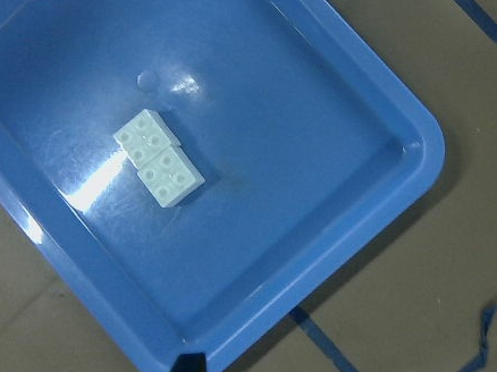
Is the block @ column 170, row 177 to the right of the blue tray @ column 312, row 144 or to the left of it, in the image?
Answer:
left
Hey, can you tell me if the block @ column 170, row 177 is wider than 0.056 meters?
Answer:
No
